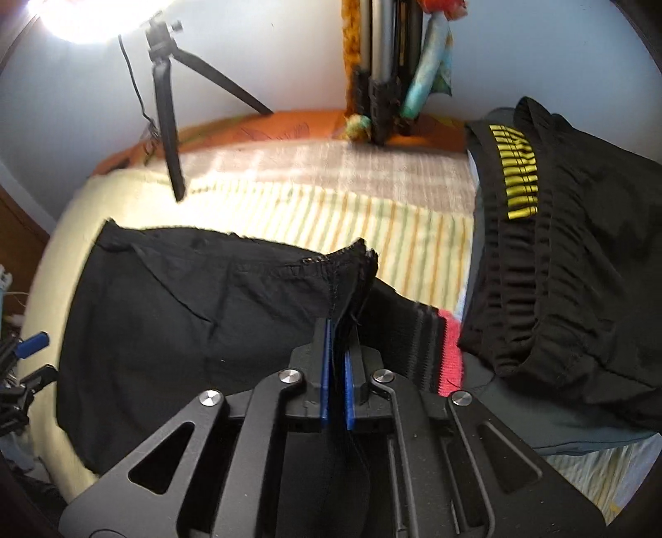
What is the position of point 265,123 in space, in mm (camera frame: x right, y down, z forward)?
(-81, -165, 262)

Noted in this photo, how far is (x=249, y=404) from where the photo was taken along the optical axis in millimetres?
62

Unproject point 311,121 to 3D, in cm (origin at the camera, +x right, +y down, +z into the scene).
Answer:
(-2.3, -15.2, 24.6)

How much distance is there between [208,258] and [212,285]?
2.2 cm

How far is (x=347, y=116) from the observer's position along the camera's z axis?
0.240 m

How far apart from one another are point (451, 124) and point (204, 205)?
255mm

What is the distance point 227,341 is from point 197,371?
1.06 inches

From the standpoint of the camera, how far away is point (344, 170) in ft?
0.641

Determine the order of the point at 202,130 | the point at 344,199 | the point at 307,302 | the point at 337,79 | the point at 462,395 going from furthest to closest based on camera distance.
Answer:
the point at 202,130 → the point at 337,79 → the point at 344,199 → the point at 307,302 → the point at 462,395

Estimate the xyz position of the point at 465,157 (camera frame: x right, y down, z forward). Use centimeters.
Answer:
(11.7, -9.4, 19.1)

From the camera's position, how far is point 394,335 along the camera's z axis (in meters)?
0.113

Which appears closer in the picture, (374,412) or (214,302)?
(374,412)

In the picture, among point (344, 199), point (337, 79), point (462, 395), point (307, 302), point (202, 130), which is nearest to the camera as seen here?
point (462, 395)

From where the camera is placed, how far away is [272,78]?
0.234 metres

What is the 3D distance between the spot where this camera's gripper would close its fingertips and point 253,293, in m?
0.051

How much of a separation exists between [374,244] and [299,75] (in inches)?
8.68

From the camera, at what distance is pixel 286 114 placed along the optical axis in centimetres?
26.7

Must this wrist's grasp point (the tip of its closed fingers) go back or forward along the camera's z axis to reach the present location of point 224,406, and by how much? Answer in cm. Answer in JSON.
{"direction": "back", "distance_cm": 7.0}

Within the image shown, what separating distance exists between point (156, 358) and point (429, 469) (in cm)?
15.7

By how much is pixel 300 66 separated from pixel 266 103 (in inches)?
2.74

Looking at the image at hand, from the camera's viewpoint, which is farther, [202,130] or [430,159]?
[202,130]

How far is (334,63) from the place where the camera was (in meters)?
0.212

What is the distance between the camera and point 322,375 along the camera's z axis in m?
0.077

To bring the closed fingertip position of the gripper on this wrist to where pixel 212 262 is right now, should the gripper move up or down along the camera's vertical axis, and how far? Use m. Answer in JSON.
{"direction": "up", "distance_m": 0.037}

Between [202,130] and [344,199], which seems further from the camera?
[202,130]

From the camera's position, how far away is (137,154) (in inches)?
12.21

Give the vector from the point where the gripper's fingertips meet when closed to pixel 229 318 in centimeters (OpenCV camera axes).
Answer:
(-5.9, -0.6, 0.3)
